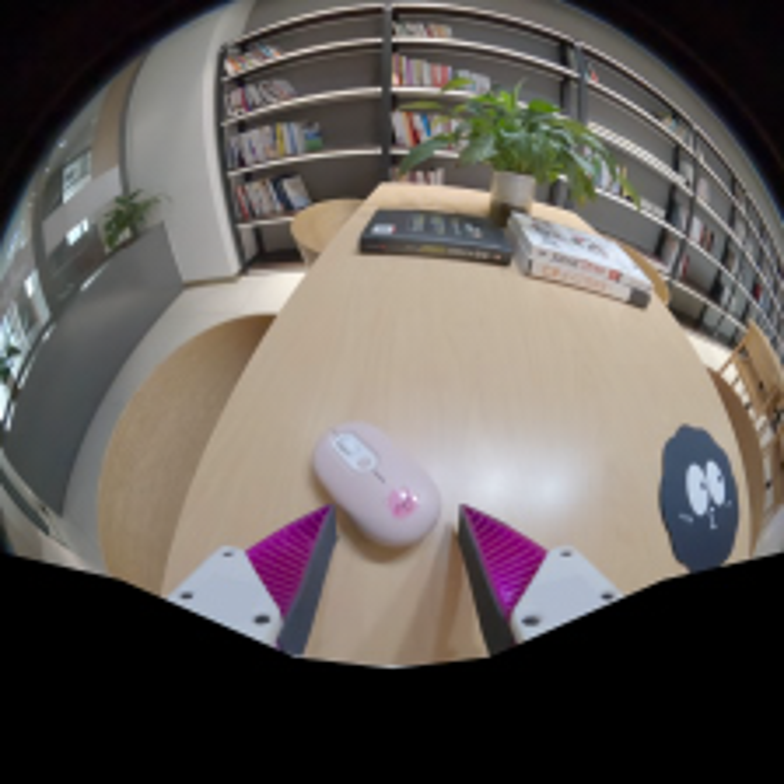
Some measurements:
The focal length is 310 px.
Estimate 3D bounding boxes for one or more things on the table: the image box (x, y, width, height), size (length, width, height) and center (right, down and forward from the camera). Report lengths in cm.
1. pink computer mouse: [315, 424, 126, 122], [9.8, 5.4, 3.8], [-1.3, 6.3, 20.1] cm

